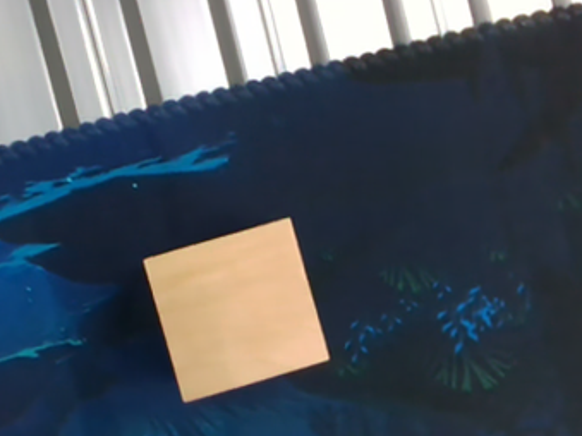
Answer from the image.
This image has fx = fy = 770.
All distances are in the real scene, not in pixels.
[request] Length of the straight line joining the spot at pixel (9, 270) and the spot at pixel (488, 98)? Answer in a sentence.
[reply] distance from the spot at pixel (9, 270) to the spot at pixel (488, 98) is roughly 0.240 metres
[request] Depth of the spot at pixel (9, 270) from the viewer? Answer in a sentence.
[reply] By my estimate, the spot at pixel (9, 270) is 0.347 metres from the camera.
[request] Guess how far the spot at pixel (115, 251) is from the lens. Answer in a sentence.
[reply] From the lens, the spot at pixel (115, 251) is about 0.355 metres away.
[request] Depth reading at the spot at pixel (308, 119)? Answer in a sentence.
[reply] The spot at pixel (308, 119) appears at a camera distance of 0.372 metres.
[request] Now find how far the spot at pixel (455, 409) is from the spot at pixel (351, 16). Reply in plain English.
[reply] Straight-line distance, the spot at pixel (351, 16) to the spot at pixel (455, 409): 0.194 metres.
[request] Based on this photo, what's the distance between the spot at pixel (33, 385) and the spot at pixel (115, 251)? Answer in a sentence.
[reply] The distance separating the spot at pixel (33, 385) and the spot at pixel (115, 251) is roughly 0.073 metres.
